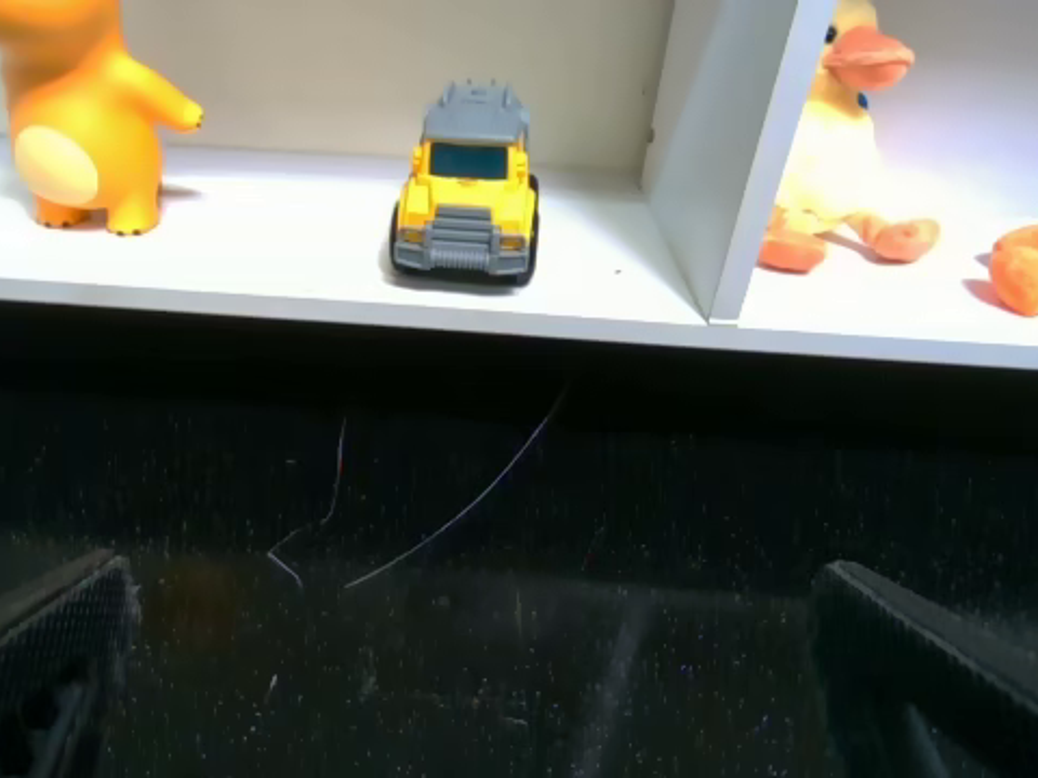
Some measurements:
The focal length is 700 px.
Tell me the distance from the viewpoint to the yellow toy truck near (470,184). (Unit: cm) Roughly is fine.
29
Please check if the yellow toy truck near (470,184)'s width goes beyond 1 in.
Yes
